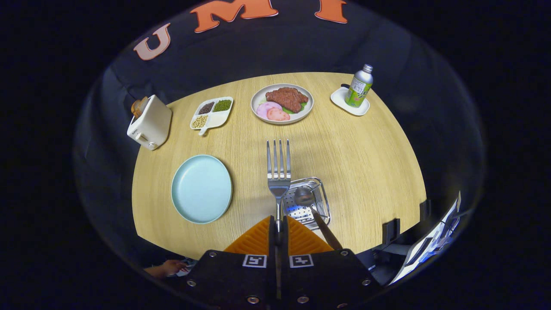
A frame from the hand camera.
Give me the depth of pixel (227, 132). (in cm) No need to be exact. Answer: 42
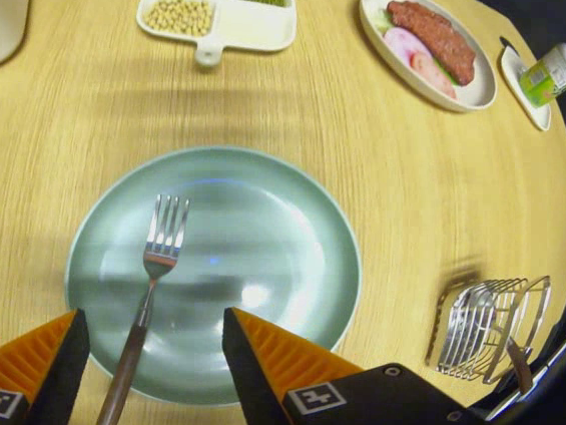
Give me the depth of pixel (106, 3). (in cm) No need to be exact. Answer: 26
